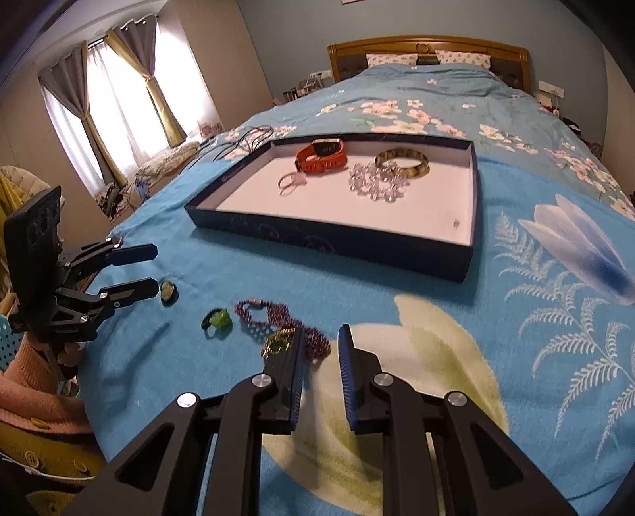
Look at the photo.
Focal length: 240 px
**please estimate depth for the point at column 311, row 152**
30.8 cm

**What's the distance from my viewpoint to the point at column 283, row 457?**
9.9 cm

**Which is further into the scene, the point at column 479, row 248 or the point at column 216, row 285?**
the point at column 216, row 285

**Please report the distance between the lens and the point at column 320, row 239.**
17.8 cm

